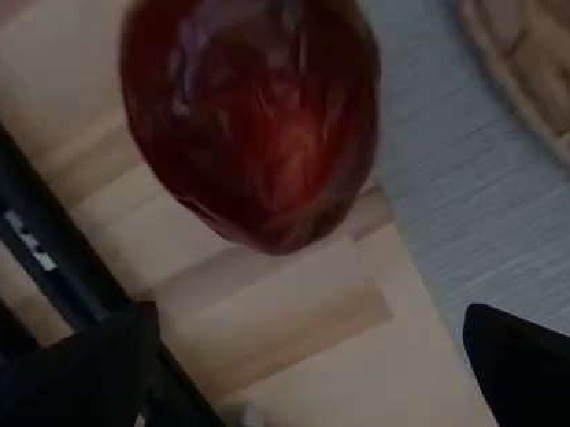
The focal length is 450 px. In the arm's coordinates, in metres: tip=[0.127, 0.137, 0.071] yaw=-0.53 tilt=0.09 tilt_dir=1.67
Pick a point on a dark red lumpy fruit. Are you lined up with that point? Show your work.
Dark red lumpy fruit: pixel (251, 73)
Where the gripper would land: (314, 240)
Error right in the picture ≈ -0.017 m
Error up in the picture ≈ 0.060 m
Picture right, in the arm's axes = (cos(yaw), sin(yaw)) = (cos(-0.53), sin(-0.53)) = (0.863, -0.506)
Picture up, in the arm's axes = (-sin(yaw), cos(yaw)) = (0.506, 0.863)
Move = error right × picture right + error up × picture up = -0.017 × (0.863, -0.506) + 0.060 × (0.506, 0.863) = (0.016, 0.060) m
New position = tip + move = (0.127, 0.137) + (0.016, 0.060) = (0.143, 0.197) m
Length of the move = √(0.016² + 0.060²) = 0.062 m
Lined up (within 0.02 m)? 0.062 ≥ 0.02, so no
